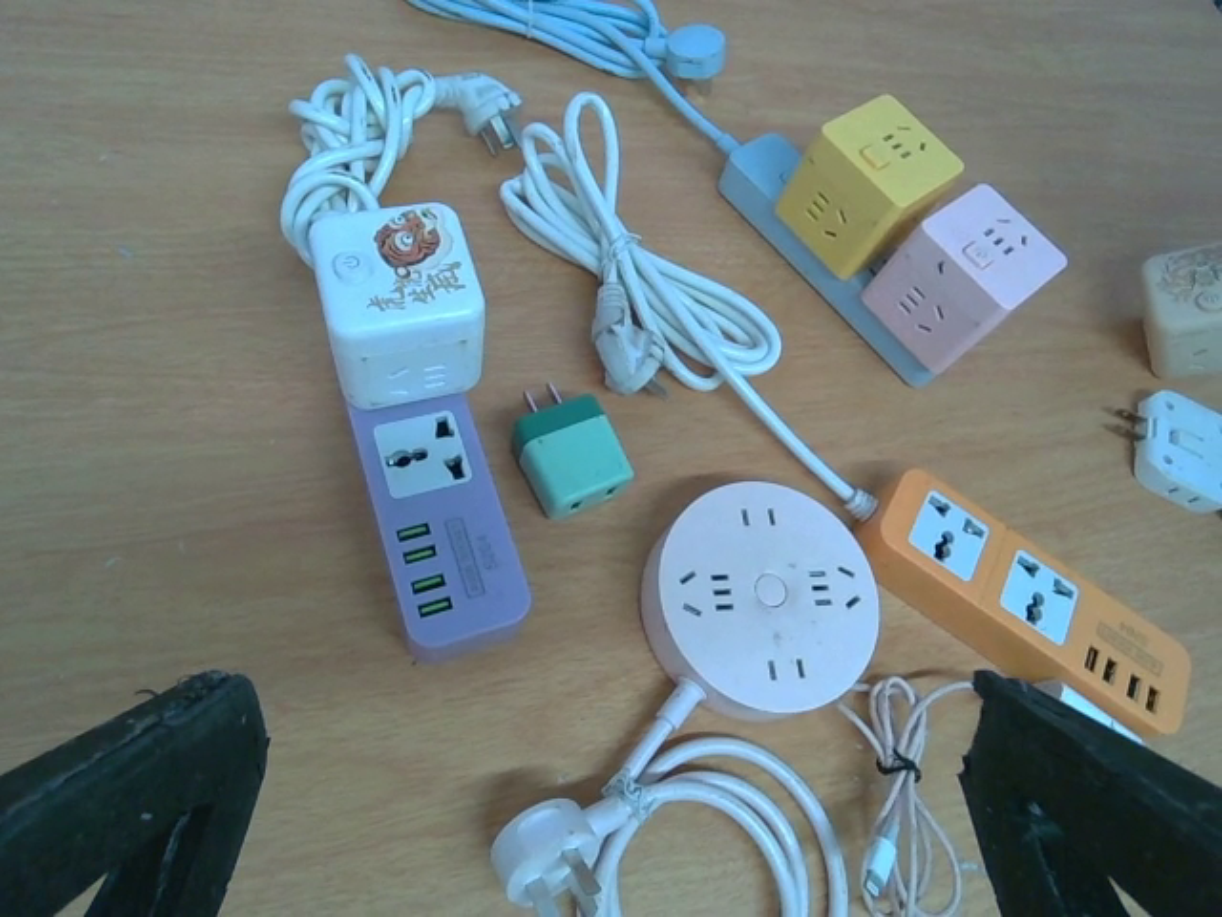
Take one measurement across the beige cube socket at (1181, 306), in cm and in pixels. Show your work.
Real size ≈ 7.4 cm
Endpoints: (1181, 251), (1181, 375)
Size in the image = 375 - 251 = 124 px
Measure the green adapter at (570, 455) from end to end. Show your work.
Real size ≈ 4.8 cm
Endpoints: (546, 406), (593, 502)
Size in the image = √((593 - 546)² + (502 - 406)²) = 107 px
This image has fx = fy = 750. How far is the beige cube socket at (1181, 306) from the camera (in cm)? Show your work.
Distance = focal length · real size / size in the image = 750 · 7.4 / 124 = 44.8 cm
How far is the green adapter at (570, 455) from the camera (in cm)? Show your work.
Distance = focal length · real size / size in the image = 750 · 4.8 / 107 = 33.6 cm
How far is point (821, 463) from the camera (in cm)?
36.9
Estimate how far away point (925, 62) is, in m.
0.56
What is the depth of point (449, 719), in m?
0.29
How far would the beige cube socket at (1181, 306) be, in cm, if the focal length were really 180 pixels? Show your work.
Distance = focal length · real size / size in the image = 180 · 7.4 / 124 = 10.7 cm
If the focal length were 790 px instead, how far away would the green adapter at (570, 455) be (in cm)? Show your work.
Distance = focal length · real size / size in the image = 790 · 4.8 / 107 = 35.4 cm
